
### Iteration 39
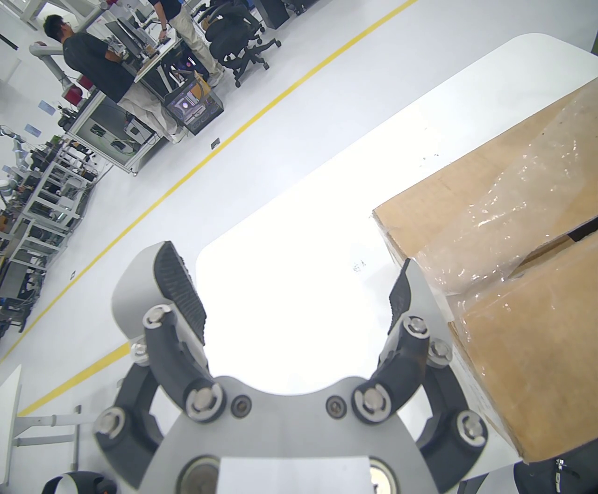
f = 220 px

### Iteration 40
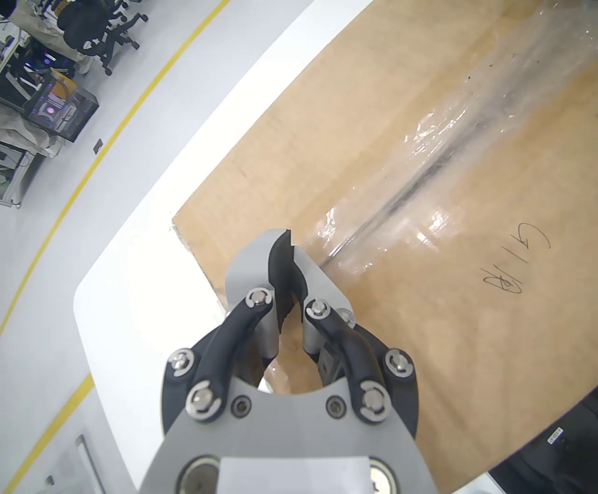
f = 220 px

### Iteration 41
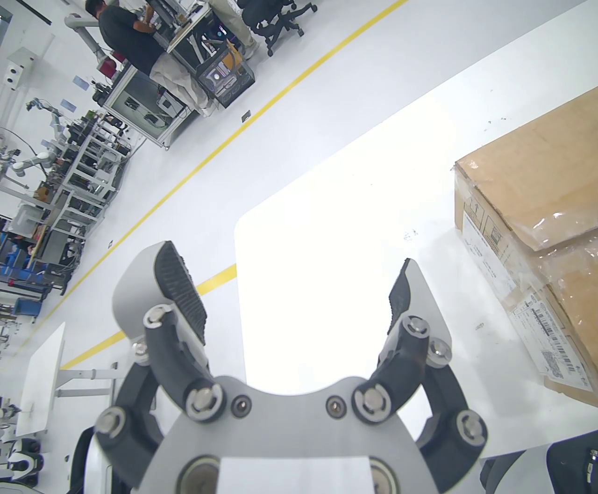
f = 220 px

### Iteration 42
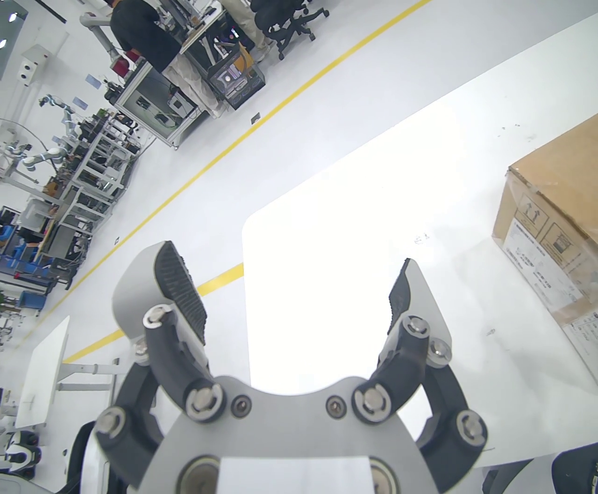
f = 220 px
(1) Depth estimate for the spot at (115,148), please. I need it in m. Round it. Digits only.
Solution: 4.1
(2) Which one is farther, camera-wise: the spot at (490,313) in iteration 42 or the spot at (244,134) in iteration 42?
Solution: spot at (244,134) in iteration 42
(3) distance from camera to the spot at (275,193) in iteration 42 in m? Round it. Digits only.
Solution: 1.6
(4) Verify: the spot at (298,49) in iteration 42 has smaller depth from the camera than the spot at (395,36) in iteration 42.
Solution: No
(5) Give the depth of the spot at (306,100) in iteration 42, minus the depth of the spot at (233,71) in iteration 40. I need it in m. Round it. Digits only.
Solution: 0.5
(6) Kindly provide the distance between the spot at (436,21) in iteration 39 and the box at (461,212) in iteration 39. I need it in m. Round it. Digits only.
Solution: 2.1
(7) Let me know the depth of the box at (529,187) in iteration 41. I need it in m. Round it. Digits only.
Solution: 0.2
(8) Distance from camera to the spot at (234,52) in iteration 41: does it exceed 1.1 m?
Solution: Yes
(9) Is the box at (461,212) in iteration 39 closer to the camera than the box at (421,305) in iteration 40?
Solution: No
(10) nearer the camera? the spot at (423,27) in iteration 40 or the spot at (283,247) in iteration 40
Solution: spot at (283,247) in iteration 40
